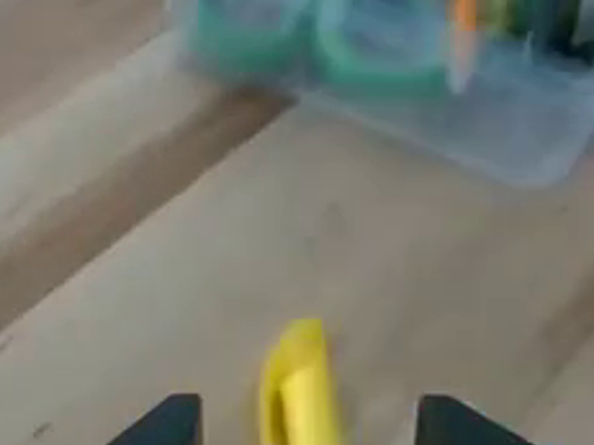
distance from camera to the spot at pixel (335, 117)? A rough figure will do. Answer: 24 centimetres
distance from camera to the spot at pixel (299, 374)? A rough figure will do. Answer: 18 centimetres
distance from camera to the spot at pixel (75, 96)? A rough figure will do. Answer: 23 centimetres
distance from camera to the spot at pixel (86, 155)? A rough figure will do. Answer: 22 centimetres
distance from camera to the spot at pixel (523, 284)? A rough figure will do. Answer: 22 centimetres
